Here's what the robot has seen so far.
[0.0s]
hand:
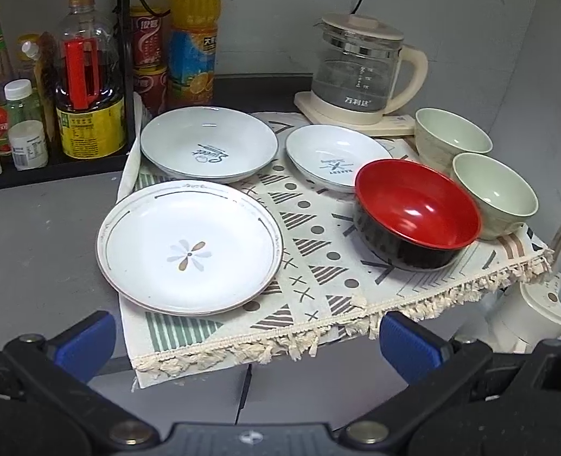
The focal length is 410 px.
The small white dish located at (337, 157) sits 0.634 metres from the camera.
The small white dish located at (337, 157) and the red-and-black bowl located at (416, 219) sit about 0.179 metres from each other.
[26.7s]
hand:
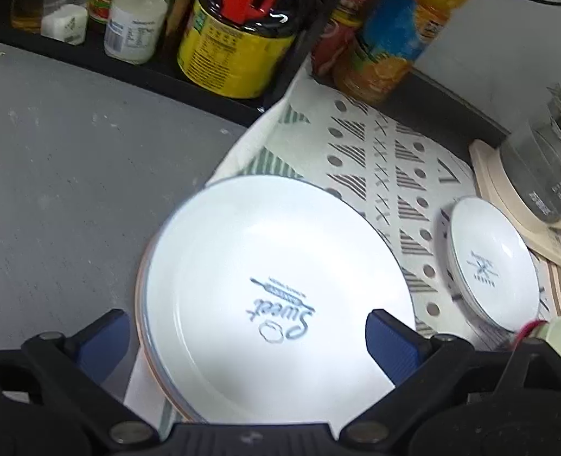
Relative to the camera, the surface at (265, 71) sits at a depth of 0.344 metres.
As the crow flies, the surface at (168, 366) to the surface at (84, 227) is 0.126 metres.
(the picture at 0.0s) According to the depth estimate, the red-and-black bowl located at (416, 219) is 0.517 metres from the camera.
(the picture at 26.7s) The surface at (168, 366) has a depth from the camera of 0.212 metres.
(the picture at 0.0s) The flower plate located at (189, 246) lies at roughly 0.441 metres from the camera.
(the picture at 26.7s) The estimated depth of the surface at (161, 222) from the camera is 0.298 metres.
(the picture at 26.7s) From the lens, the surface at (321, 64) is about 0.470 metres away.
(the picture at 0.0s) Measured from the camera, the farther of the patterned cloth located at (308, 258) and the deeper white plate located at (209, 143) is the deeper white plate.
